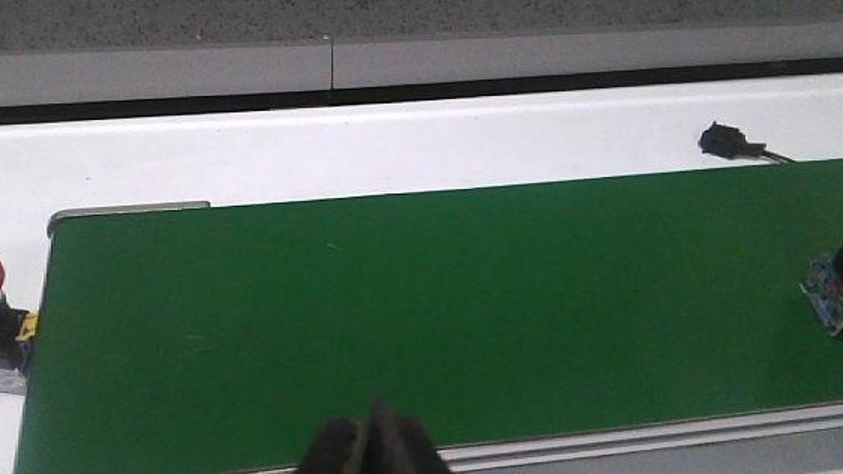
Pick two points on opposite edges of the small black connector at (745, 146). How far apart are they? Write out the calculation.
Real size ≈ 6.5 cm
Edge pixels: (701, 135), (790, 157)
Apparent size = √((790 − 701)² + (157 − 135)²) = 92 px
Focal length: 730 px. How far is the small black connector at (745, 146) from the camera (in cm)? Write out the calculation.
Depth = focal length × real size ÷ apparent size = 730 × 6.5 ÷ 92 = 51.6 cm
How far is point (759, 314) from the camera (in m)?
0.346
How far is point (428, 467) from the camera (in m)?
0.098
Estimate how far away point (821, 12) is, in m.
0.542
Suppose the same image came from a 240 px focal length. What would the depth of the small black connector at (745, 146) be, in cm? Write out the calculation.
Depth = focal length × real size ÷ apparent size = 240 × 6.5 ÷ 92 = 17.0 cm
